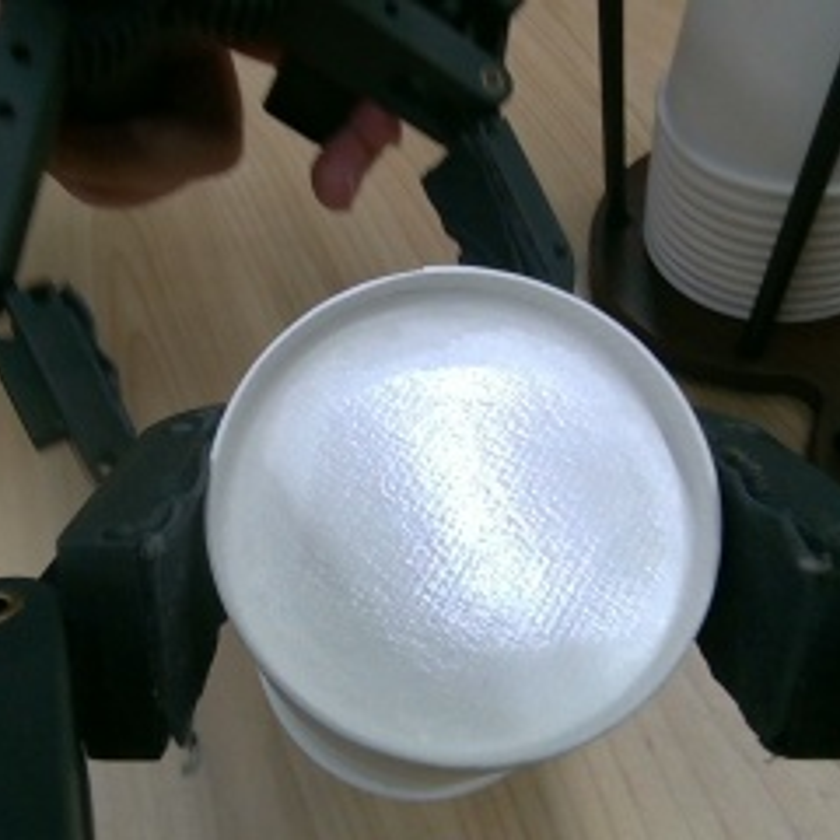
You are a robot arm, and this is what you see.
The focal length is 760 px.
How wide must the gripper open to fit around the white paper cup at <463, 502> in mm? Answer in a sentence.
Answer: From the image, the width of the white paper cup at <463, 502> is estimated at 49 mm.
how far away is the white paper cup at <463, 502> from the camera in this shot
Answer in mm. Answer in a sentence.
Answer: The white paper cup at <463, 502> sits 73 mm from the camera.
